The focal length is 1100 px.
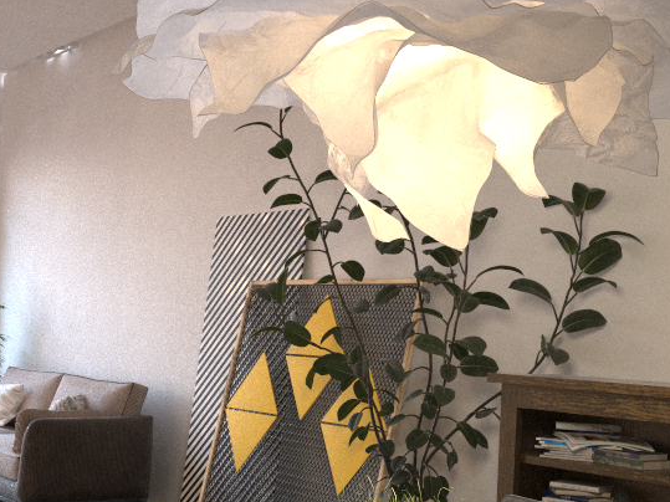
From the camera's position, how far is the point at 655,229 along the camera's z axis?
461 cm

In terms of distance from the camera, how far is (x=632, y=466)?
4220 millimetres

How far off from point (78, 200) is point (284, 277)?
3749 mm

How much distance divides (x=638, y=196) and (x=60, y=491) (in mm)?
3974

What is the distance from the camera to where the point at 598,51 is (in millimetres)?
1487

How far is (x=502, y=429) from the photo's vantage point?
4.57m

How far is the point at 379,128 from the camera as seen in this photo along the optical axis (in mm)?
1711

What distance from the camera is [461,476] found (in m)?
5.29

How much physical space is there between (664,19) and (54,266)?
25.3 ft

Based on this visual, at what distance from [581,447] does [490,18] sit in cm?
310

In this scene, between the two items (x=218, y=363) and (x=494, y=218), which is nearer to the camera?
(x=494, y=218)

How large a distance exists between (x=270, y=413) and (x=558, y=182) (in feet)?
6.97

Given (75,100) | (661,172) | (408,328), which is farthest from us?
(75,100)

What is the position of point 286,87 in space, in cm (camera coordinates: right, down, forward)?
(-9, -30, 205)

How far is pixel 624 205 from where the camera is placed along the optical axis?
473cm

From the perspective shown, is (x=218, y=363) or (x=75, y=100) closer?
(x=218, y=363)

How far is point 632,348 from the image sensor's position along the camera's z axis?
4.64 m

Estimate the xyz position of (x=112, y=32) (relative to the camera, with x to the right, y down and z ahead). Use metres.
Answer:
(-1.71, -1.67, 8.46)

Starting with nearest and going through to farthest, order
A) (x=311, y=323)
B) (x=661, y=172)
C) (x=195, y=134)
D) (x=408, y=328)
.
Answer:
1. (x=195, y=134)
2. (x=661, y=172)
3. (x=408, y=328)
4. (x=311, y=323)

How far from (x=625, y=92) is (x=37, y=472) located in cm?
545

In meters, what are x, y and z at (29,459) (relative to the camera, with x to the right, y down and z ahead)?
(-1.88, 1.28, 6.61)

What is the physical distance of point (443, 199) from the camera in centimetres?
176

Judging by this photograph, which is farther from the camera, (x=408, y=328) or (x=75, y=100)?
(x=75, y=100)
